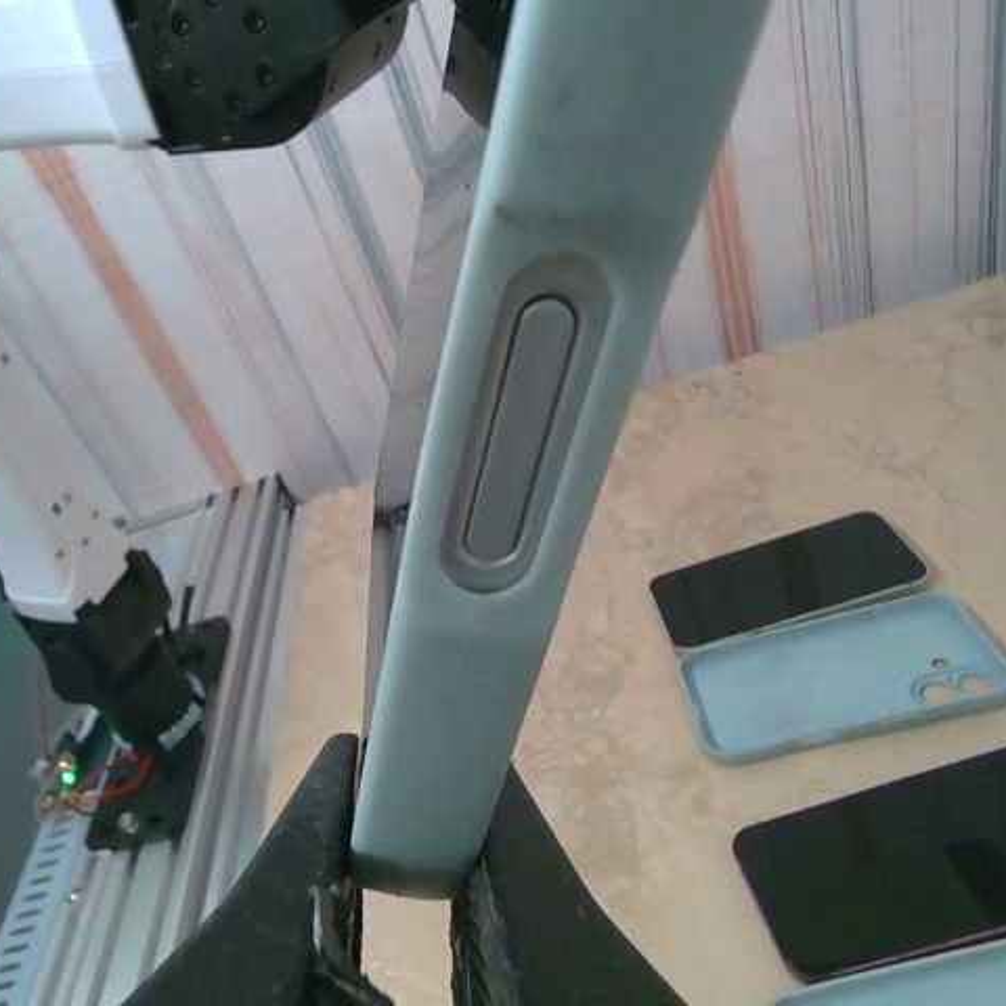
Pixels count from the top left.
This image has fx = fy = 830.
Estimate the distance between the camera and the phone case at (906, 661).
Answer:
16.9 inches
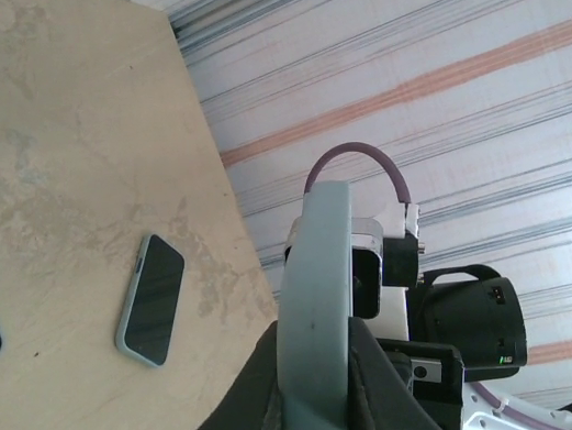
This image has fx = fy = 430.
Estimate the distance between the camera and the phone at (144, 330).
Answer:
18.7 inches
